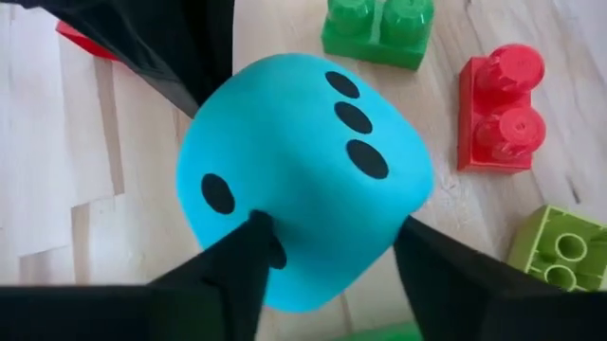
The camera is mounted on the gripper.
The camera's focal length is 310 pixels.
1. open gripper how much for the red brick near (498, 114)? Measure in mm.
40 millimetres
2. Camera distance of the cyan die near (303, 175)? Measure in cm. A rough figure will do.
9 centimetres
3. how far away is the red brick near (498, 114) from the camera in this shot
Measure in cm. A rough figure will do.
15 centimetres
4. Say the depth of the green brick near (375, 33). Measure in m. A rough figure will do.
0.18 metres
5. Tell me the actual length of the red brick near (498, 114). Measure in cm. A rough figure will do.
6 centimetres
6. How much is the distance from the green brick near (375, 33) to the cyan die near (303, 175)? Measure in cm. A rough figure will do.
13 centimetres
